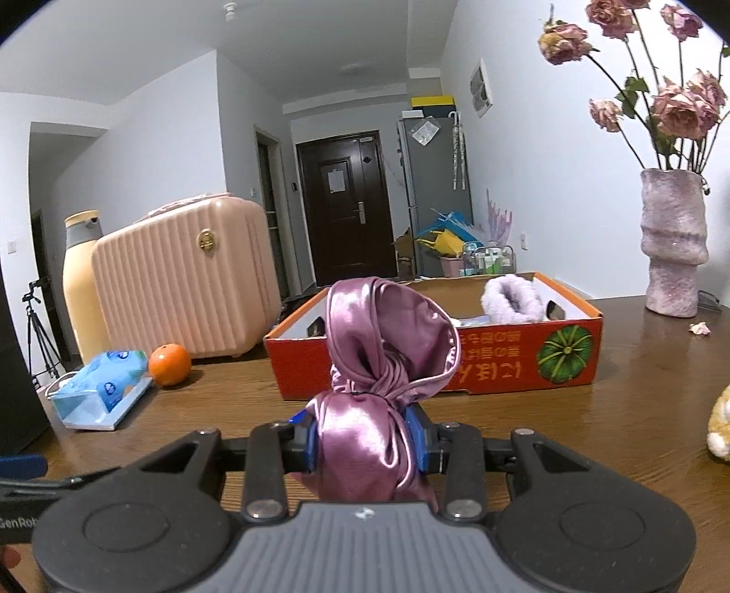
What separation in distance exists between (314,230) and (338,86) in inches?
81.41

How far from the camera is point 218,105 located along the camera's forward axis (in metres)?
2.17

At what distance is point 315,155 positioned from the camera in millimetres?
4288

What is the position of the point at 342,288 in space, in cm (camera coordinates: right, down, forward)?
(-0.9, -1.6, 13.8)

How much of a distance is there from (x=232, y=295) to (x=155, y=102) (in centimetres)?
316.5

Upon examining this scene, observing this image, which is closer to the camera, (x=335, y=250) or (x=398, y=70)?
(x=398, y=70)

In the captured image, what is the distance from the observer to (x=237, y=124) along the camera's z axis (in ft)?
8.34

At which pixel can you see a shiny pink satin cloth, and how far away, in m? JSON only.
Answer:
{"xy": [388, 365], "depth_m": 0.135}

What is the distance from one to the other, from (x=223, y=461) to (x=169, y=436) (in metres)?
0.27

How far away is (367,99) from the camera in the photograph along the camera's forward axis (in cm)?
378.8

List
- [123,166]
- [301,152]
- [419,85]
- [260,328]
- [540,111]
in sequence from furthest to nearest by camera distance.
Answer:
[301,152]
[419,85]
[123,166]
[540,111]
[260,328]

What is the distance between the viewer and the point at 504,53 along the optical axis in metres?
1.21

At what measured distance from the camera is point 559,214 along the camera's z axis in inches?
47.56

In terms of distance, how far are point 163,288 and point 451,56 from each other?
10.139ft

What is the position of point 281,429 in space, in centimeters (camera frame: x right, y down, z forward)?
(-2.5, 3.0, 9.5)

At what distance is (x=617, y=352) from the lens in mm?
328

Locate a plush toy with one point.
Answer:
[721,424]

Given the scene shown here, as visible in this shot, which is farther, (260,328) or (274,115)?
(274,115)

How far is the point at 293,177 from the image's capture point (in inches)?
162.88

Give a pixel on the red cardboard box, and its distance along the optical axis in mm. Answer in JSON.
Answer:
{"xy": [502, 361], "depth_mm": 288}
